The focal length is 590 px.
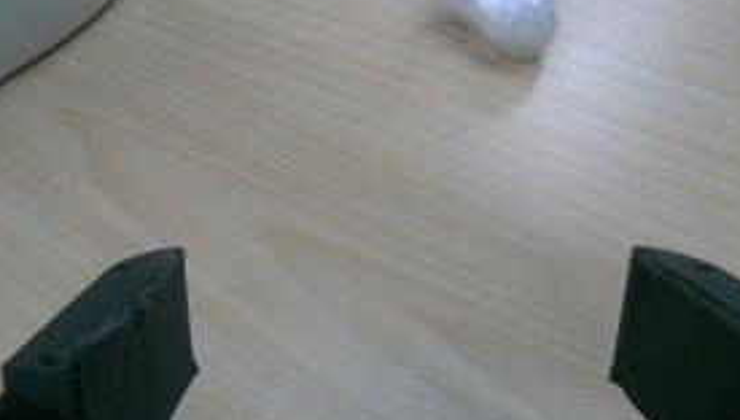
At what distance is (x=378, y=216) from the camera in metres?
0.166

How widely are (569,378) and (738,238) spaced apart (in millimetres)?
70

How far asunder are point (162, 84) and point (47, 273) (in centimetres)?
7.6

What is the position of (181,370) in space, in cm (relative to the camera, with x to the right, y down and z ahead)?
(-2.9, 2.5, 8.9)

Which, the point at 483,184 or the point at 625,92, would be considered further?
the point at 625,92

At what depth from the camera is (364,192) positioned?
171 mm

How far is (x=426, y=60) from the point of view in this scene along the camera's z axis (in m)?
0.208

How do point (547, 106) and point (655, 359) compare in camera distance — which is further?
point (547, 106)

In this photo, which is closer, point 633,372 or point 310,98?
point 633,372

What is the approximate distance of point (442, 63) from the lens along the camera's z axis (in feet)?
0.680

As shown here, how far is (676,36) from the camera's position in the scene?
22.1 centimetres

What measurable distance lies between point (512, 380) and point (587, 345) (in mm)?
22

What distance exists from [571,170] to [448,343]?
71mm

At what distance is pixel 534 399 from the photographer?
0.136 m

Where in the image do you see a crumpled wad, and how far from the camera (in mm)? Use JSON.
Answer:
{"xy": [493, 1], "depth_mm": 201}

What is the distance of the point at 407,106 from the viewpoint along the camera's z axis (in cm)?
19.4

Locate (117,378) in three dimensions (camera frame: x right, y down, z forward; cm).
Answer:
(-3.0, 2.0, 6.8)

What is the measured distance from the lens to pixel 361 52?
20.9 centimetres
